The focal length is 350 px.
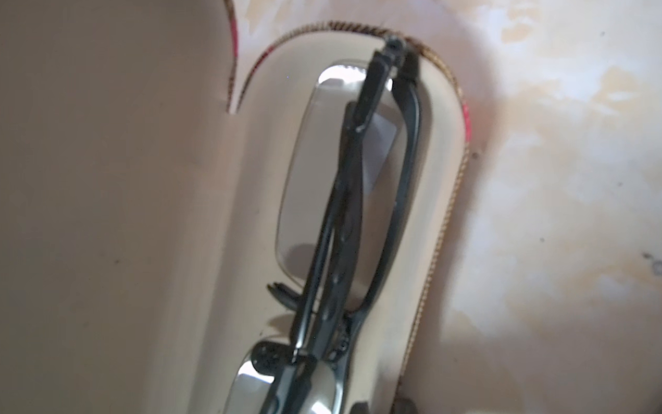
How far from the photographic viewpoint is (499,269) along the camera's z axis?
82 millimetres

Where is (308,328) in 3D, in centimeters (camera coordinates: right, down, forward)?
(-0.6, 3.2, 9.8)

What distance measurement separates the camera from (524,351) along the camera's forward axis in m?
0.076

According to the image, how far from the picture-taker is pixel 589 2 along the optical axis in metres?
0.077

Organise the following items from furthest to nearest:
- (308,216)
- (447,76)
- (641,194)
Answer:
(308,216) > (447,76) > (641,194)

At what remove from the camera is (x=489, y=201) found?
0.086m

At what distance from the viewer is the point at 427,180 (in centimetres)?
8.9

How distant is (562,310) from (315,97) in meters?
0.086

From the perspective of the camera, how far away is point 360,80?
10.1 centimetres

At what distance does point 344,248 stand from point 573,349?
0.059 meters

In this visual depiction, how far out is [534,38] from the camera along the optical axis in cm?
8.4

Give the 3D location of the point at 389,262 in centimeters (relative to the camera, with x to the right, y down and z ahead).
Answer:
(1.6, 1.4, 9.2)

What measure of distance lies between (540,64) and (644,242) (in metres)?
0.045

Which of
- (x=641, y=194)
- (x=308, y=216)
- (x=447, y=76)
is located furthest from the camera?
(x=308, y=216)

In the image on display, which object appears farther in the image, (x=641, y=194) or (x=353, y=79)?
(x=353, y=79)

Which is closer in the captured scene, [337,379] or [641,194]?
[641,194]

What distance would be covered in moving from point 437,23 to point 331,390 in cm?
10.3

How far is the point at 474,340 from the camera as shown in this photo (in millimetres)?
84

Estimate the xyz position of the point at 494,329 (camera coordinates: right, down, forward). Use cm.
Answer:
(4.1, 2.9, 8.1)

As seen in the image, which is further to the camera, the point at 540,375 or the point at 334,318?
the point at 334,318

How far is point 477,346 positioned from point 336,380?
4.0cm

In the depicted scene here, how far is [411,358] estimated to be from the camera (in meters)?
0.095

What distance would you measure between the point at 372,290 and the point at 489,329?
32 millimetres
